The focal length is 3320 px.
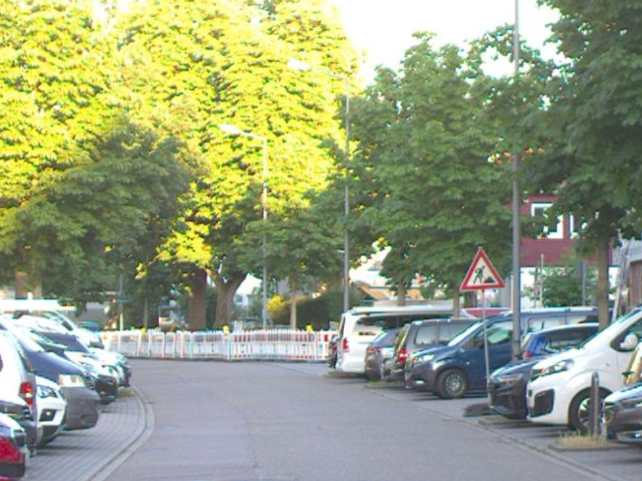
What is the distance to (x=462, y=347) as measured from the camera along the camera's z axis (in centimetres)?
7018

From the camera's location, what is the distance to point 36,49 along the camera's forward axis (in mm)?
74329

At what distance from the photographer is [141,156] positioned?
243 ft

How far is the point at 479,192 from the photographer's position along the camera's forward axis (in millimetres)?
79602
